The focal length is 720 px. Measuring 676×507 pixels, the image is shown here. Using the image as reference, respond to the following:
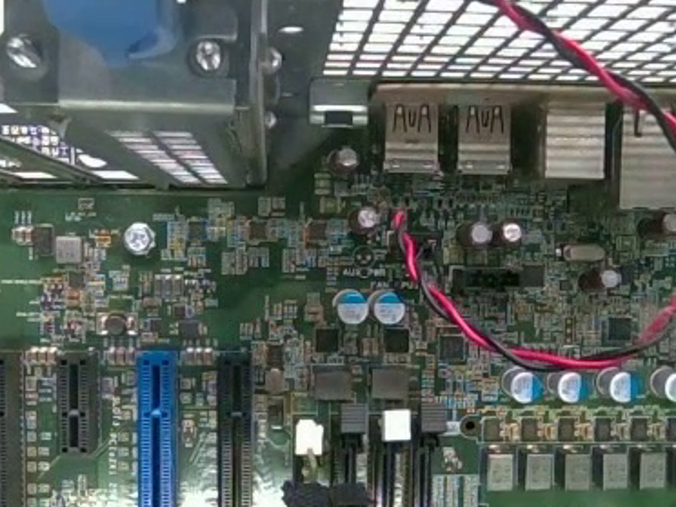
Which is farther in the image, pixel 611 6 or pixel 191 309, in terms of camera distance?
pixel 191 309

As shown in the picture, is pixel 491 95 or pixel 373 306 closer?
pixel 491 95

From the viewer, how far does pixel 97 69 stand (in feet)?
0.259

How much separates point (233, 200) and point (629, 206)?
9.7cm

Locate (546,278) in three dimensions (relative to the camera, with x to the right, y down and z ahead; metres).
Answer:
(0.056, 0.007, 0.197)

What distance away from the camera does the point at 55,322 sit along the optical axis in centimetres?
18.5

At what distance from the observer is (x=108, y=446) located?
0.186 meters

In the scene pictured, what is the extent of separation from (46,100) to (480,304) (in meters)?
0.139

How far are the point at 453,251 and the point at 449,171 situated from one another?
2.2 centimetres

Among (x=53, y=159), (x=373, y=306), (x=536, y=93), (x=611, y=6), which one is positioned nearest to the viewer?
(x=611, y=6)

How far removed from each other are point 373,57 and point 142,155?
1.90 inches

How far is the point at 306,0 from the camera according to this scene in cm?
10.4

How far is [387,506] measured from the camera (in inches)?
7.52

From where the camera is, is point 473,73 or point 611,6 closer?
point 611,6

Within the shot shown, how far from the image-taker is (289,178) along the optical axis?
190mm

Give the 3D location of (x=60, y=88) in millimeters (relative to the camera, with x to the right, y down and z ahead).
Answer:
(-31, -19, 79)

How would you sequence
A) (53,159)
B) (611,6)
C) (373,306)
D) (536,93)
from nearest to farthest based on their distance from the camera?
(611,6)
(53,159)
(536,93)
(373,306)

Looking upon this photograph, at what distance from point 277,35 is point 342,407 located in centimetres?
9.2

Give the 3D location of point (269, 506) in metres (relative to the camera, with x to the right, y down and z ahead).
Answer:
(-0.018, 0.068, 0.189)

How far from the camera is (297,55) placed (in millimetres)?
133

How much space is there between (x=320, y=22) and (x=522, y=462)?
5.23 inches

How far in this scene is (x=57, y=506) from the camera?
0.185 m

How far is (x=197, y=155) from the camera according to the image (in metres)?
0.121
